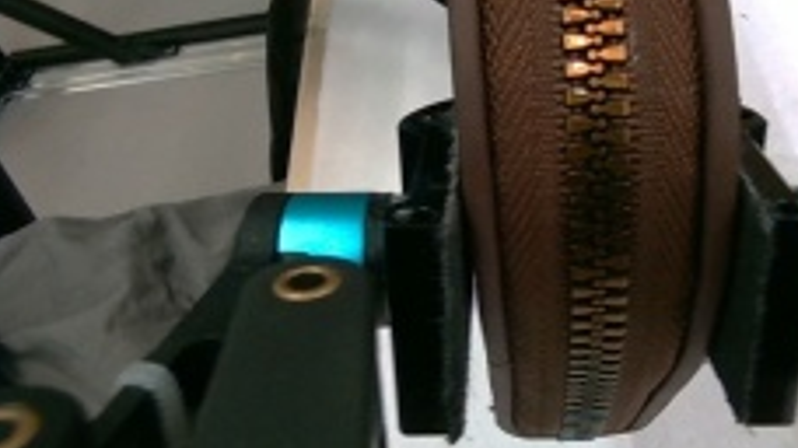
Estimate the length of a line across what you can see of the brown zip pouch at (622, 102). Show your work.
True span ≈ 2.9 cm
Edges: (459, 116), (735, 93)
Span in pixels = √((735 − 459)² + (116 − 93)²) = 277 px
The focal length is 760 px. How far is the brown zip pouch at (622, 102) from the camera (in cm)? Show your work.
Depth = focal length × true span / span in pixels = 760 × 2.9 / 277 = 8.0 cm
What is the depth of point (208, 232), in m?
0.429
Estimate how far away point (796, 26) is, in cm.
31.0
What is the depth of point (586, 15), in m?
0.078
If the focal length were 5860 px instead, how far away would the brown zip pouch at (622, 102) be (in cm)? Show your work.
Depth = focal length × true span / span in pixels = 5860 × 2.9 / 277 = 61.4 cm
